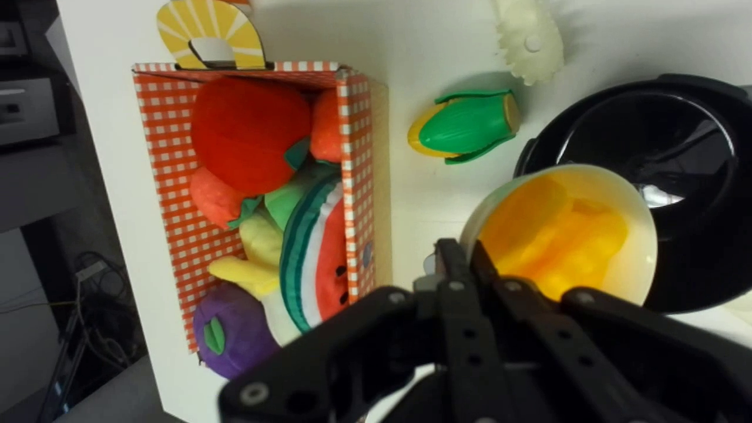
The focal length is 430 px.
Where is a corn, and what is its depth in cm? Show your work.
Location: (467, 126)
Endpoints: (454, 93), (472, 159)
Size in pixels = √((472 − 454)² + (159 − 93)²) = 68 px
Real size ≈ 4.7 cm
Distance = focal length × real size ÷ size in pixels = 430 × 4.7 ÷ 68 = 29.7 cm
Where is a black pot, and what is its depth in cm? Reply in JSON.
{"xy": [698, 264], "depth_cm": 23.8}
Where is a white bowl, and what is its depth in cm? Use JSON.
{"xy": [640, 264], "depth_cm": 18.6}
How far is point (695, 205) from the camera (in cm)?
26.0
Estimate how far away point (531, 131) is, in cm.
30.0
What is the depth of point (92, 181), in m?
1.882
